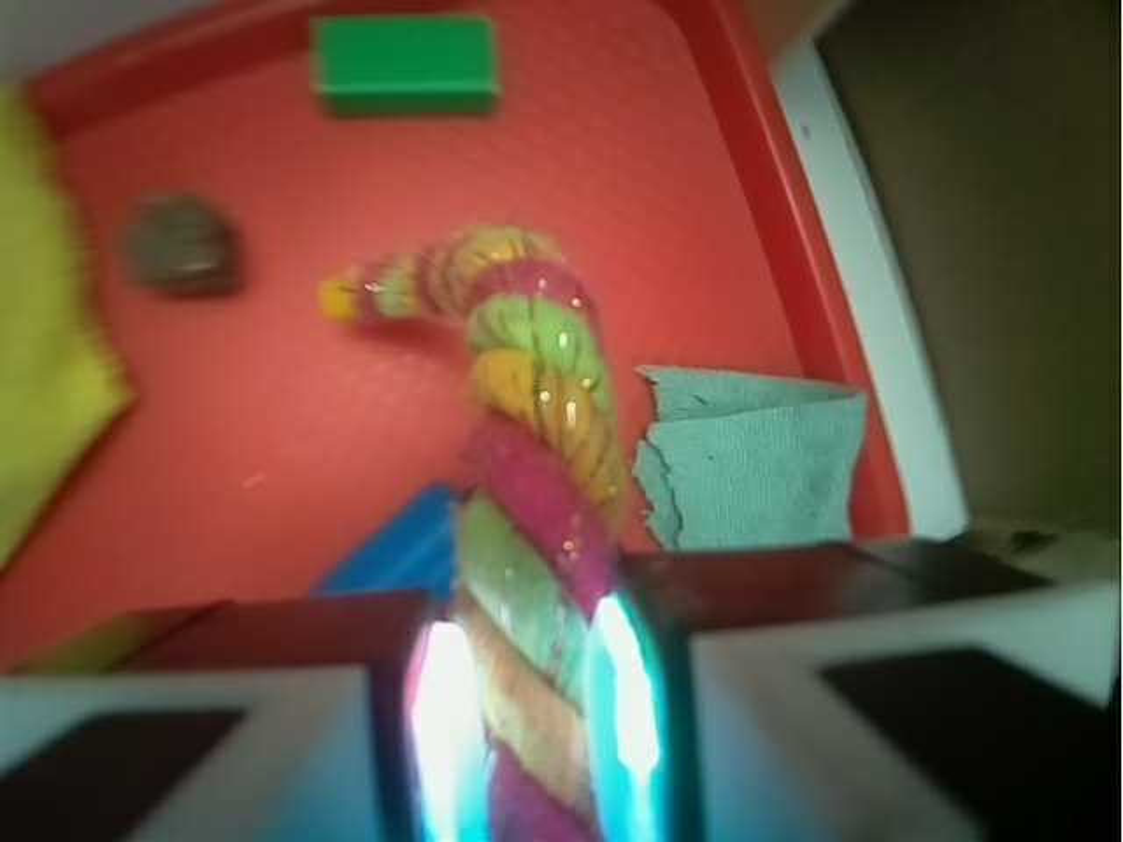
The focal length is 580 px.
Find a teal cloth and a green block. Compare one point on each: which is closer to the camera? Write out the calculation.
Teal cloth: at (746, 456), depth ~ 22.1 cm
Green block: at (388, 62), depth ~ 19.6 cm
Depths: 19.6 < 22.1
Answer: green block
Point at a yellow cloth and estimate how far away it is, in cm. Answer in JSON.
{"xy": [64, 390], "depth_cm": 17.7}
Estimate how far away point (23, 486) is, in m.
0.177
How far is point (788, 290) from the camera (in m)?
0.222
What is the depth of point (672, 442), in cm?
21.6
